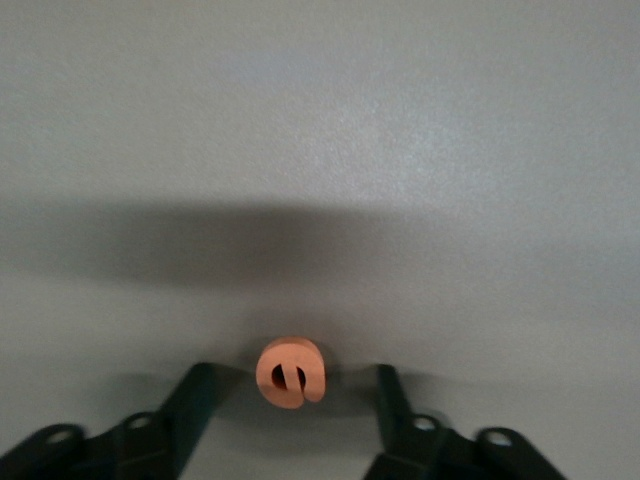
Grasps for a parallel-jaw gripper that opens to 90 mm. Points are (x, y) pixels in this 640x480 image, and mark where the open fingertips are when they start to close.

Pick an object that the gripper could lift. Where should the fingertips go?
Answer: [[231, 371], [352, 366]]

